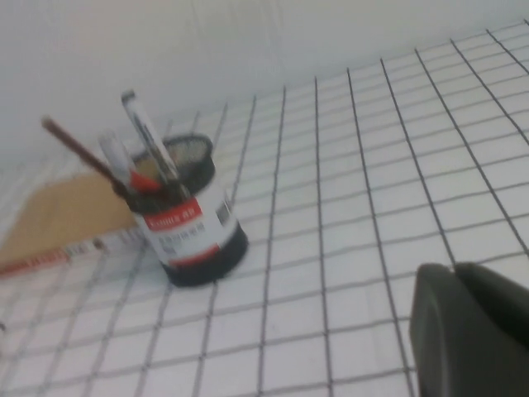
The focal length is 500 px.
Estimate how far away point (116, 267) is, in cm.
51.1
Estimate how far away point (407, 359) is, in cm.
30.6
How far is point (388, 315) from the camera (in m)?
0.338
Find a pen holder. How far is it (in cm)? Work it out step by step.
Position in the image: (195, 235)
Opposite edges: (146, 237), (223, 190)
Span in the image = √((223 − 146)² + (237 − 190)²) = 90 px
True span ≈ 7.6 cm
Distance = focal length × true span ÷ span in the image = 500 × 7.6 ÷ 90 = 42.2 cm
